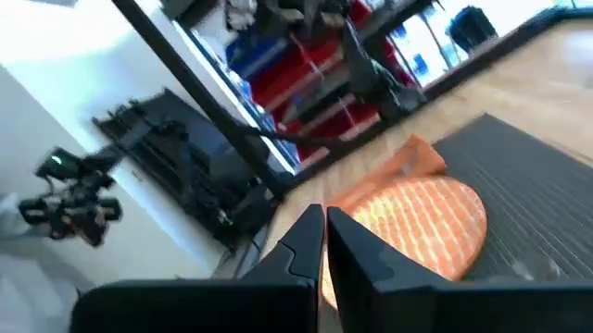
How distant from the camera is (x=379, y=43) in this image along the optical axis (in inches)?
40.25

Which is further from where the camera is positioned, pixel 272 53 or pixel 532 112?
pixel 272 53

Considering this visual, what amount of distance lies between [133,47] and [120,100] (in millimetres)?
674

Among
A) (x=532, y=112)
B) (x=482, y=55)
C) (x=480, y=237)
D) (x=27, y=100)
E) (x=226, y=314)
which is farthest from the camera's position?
(x=27, y=100)

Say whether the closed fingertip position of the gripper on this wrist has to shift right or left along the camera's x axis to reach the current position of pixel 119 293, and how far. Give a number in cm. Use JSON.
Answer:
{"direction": "left", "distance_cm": 3.1}

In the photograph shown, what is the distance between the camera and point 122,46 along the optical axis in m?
2.82

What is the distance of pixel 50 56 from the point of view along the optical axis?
2.27 m

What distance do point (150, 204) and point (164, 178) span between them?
0.28 metres

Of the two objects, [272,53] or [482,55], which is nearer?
[482,55]

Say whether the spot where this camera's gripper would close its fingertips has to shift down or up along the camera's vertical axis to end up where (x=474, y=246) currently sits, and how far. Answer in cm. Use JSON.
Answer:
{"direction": "down", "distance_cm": 5.6}

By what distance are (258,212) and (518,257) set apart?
2.272 ft

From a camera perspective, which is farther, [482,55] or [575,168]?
[482,55]

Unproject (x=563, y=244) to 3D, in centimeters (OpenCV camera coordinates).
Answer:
(21.4, 6.1, 24.0)

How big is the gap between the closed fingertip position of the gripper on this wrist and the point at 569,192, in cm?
28.8

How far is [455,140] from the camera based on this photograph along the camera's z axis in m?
0.47

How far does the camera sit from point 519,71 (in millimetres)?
533

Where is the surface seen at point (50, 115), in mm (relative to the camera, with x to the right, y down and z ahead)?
(-1749, -379, 2114)

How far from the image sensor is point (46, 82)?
2.18m

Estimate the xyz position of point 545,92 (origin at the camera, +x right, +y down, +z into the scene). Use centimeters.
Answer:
(35.2, -10.7, 42.4)

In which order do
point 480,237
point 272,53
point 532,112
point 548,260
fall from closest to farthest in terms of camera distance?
point 548,260 < point 480,237 < point 532,112 < point 272,53

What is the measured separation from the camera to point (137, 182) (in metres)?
2.71

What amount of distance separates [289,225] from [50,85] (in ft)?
8.14

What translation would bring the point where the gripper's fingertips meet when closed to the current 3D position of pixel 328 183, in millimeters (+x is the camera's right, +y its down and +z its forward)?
(61, 16, 584)

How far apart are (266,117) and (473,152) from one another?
8.199ft

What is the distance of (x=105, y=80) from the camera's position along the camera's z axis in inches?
100.58

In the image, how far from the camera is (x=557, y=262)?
0.762ft

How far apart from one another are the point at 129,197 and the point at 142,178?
0.830ft
